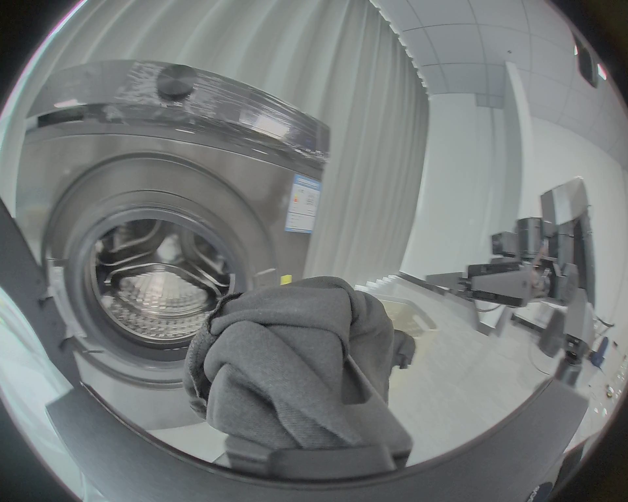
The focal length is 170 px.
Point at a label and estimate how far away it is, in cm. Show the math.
Pixel: (302, 204)
Edges: (298, 232), (308, 177)
Size in pixels = √((308 − 298)² + (232 − 177)²) = 56 px
Physical size ≈ 11.2 cm
Distance from the camera = focal length × physical size ÷ size in pixels = 170 × 11.2 ÷ 56 = 34.0 cm
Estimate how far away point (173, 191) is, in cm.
19.1
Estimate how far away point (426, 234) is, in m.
2.107
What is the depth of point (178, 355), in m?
0.266
